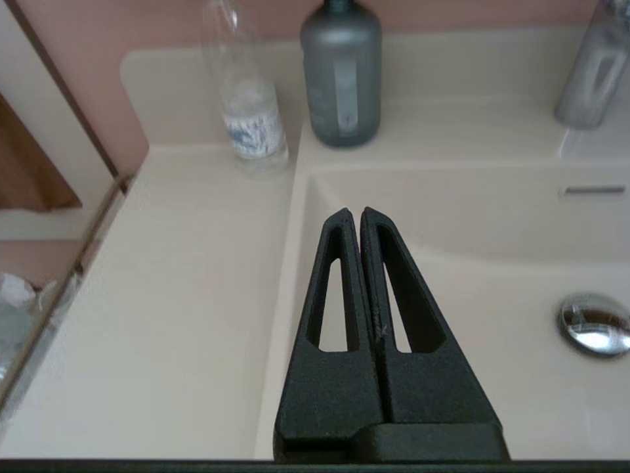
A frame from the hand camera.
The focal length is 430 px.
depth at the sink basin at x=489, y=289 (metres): 0.477
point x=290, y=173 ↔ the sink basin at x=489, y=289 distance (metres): 0.277
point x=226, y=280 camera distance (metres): 0.443
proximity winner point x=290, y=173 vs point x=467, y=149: point x=467, y=149
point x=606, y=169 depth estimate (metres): 0.424
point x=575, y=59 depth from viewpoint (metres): 0.425
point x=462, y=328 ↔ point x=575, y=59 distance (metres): 0.299
